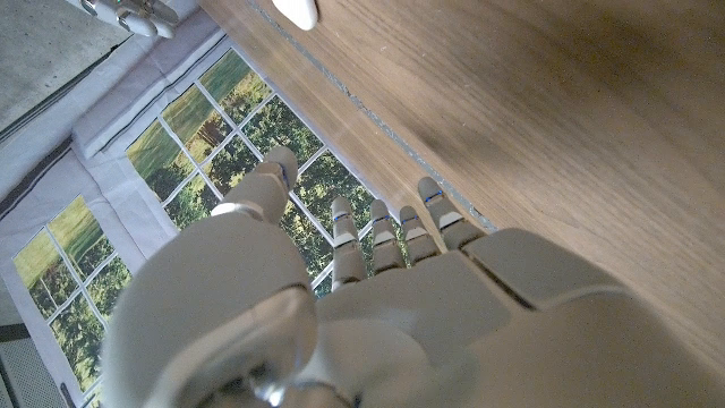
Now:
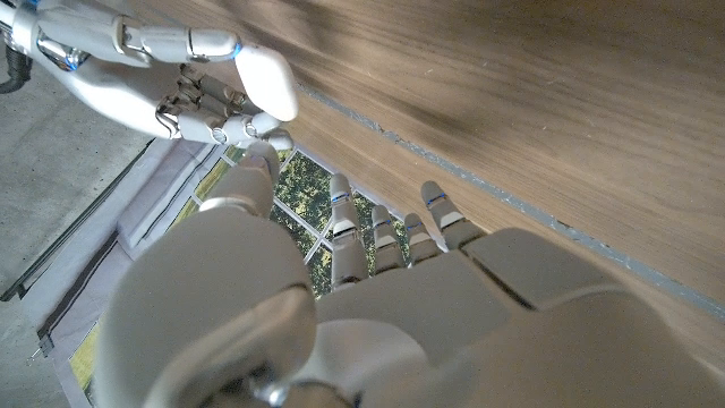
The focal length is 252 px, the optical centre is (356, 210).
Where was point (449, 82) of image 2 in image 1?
[399, 63]
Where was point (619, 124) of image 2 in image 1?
[508, 135]
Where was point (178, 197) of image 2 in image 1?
[143, 116]
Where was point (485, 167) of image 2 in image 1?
[426, 149]
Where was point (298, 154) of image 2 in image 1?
[276, 99]
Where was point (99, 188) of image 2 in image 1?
[51, 86]
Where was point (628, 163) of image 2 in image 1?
[514, 169]
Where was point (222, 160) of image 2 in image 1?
[195, 86]
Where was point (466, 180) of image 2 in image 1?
[413, 159]
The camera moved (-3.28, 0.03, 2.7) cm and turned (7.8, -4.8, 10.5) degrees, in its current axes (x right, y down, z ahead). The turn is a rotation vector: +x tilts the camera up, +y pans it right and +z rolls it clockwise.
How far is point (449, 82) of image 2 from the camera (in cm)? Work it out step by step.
Match in image 1: (399, 63)
Lens distortion: small, but non-square pixels can throw off triangulation
Depth by eye: about 17.7 cm
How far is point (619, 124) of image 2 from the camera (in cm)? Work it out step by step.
Match in image 1: (508, 135)
Lens distortion: small
Corrected for the turn = (508, 135) rotated by (-7.8, 4.8, -10.5) degrees = (518, 140)
Parallax in x = 518 - 619 = -101 px
Pixels from centre = 518 - 356 = 162 px
Depth = (focal length * move right - pixels from centre * move ahead) / parallax = (252 * (-3.28) - 162 * 2.7) / (-101) = (-826.56 - 437.4) / (-101) = -1263.96 / (-101) = 12.5 cm
